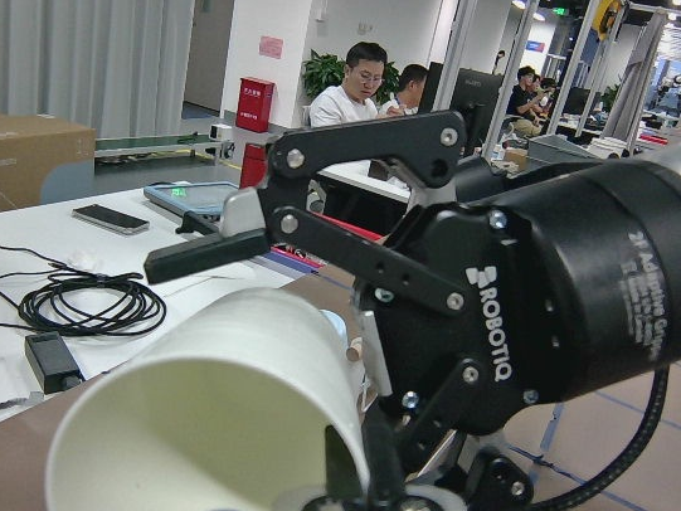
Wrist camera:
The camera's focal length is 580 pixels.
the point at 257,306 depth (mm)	183
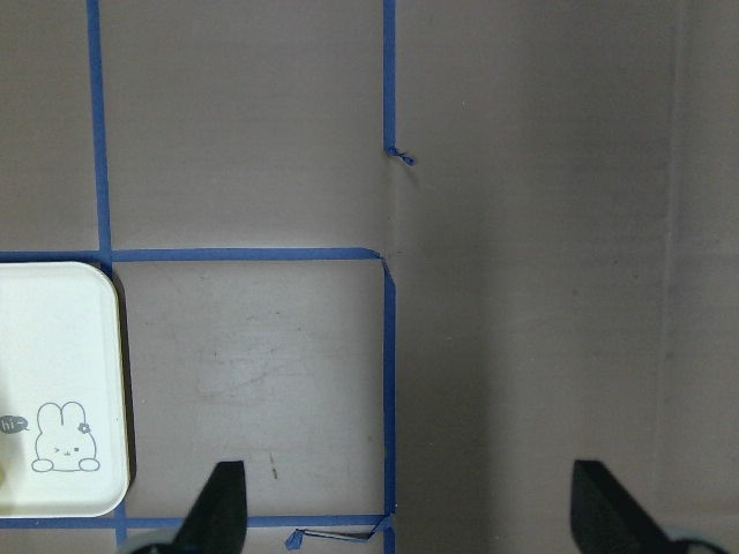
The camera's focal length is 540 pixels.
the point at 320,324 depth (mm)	461
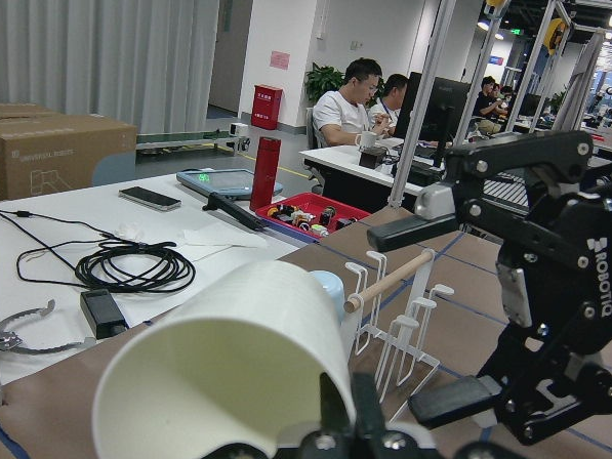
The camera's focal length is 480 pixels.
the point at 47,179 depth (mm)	2778
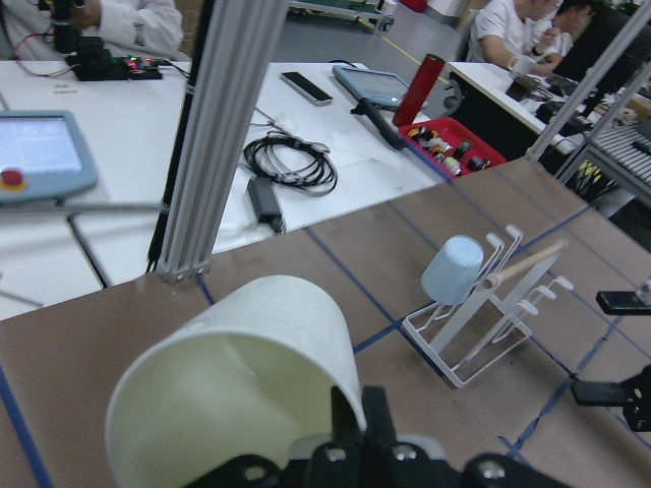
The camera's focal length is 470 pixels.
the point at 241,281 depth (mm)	689
